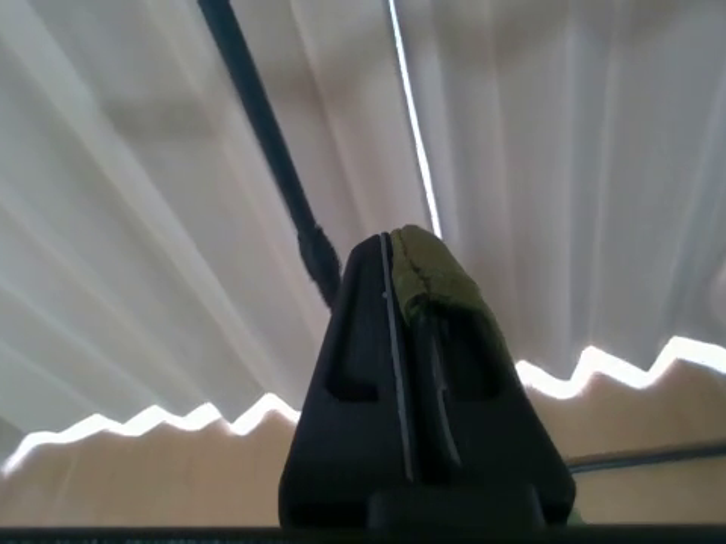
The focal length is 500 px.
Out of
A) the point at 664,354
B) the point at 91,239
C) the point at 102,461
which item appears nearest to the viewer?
the point at 91,239

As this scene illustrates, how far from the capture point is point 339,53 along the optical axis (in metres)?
0.605

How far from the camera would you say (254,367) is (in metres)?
1.157

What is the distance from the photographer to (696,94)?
24.74 inches

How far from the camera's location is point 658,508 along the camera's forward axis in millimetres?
954

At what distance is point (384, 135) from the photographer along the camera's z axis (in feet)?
2.210

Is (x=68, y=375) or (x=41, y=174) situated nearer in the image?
(x=41, y=174)

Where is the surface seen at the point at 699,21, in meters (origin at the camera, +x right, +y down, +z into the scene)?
(0.386, -0.287, 0.568)

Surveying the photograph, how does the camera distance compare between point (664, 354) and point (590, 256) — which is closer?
point (590, 256)

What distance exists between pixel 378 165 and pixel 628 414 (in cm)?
80.7

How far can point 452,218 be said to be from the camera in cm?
77.7

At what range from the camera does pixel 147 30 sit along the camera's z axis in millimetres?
584

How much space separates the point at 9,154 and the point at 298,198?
567mm

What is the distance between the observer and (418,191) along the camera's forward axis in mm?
733

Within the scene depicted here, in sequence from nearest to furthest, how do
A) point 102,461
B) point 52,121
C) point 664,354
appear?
point 52,121, point 664,354, point 102,461

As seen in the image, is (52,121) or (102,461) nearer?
(52,121)

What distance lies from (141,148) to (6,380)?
2.894 ft

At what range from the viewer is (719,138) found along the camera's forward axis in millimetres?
675

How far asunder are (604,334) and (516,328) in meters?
0.195

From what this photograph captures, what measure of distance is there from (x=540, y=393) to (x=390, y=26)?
913 millimetres

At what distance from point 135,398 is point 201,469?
25.2 centimetres

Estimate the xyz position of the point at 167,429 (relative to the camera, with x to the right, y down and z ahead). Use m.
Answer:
(-0.551, 0.443, 1.386)

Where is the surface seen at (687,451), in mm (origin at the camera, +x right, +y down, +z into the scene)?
(652, 361, 998)
